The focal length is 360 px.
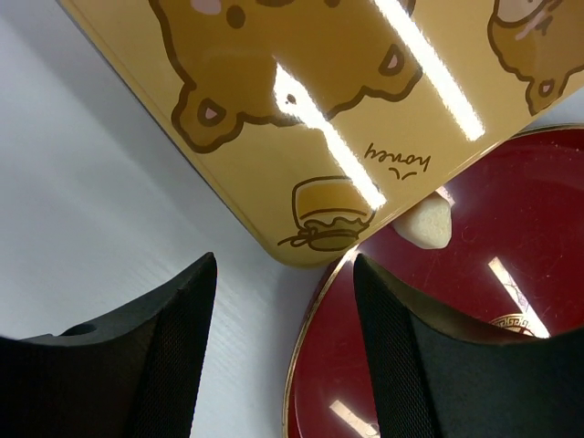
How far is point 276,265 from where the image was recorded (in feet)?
0.62

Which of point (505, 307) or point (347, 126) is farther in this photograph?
point (505, 307)

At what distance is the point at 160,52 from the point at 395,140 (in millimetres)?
80

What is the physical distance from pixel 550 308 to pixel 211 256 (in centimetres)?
22.1

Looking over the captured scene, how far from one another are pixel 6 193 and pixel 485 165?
0.24 meters

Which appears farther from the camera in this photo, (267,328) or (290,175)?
(267,328)

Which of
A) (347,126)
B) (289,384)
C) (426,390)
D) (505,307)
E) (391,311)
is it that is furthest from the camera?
(505,307)

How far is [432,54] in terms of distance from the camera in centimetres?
11.7

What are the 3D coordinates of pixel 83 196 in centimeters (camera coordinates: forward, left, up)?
(16.5, 9.7, 1.1)

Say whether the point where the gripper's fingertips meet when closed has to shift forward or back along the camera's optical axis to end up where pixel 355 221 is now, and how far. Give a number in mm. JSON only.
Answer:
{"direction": "back", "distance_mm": 19}

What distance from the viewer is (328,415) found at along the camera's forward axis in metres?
0.22

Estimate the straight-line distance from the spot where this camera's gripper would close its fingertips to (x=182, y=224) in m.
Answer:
0.06

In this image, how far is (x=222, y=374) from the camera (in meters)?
0.20

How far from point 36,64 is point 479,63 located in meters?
0.17

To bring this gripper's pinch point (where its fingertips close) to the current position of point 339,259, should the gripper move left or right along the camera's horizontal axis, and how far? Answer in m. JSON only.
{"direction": "right", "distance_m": 0.026}

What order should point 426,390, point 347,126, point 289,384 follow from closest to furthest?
point 426,390 → point 347,126 → point 289,384

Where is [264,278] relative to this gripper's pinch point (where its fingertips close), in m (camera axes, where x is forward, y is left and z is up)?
(0.042, 0.012, -0.013)

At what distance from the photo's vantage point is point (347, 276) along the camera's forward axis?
196mm

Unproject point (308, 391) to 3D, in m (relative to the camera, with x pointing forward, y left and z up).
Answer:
(0.209, -0.009, -0.100)

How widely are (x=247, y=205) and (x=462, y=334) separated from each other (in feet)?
0.25

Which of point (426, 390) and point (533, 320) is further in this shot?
point (533, 320)

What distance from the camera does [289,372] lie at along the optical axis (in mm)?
179

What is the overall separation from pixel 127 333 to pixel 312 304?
11.3cm

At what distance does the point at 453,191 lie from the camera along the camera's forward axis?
0.20 m

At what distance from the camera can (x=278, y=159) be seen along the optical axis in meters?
0.12

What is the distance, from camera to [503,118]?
0.13 m

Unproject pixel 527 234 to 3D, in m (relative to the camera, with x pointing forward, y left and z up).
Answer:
(0.214, -0.142, -0.008)
